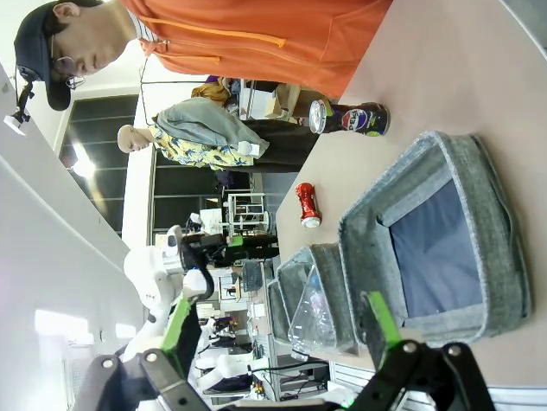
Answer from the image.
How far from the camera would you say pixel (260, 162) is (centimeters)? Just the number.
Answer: 178
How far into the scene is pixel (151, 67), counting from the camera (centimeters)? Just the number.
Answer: 436
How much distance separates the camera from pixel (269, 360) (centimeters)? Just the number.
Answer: 224
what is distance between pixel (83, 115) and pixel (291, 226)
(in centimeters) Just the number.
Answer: 522
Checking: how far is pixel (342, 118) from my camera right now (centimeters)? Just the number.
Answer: 49
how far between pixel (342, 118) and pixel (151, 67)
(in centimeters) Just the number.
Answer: 483
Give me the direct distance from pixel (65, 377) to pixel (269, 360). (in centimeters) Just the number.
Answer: 200
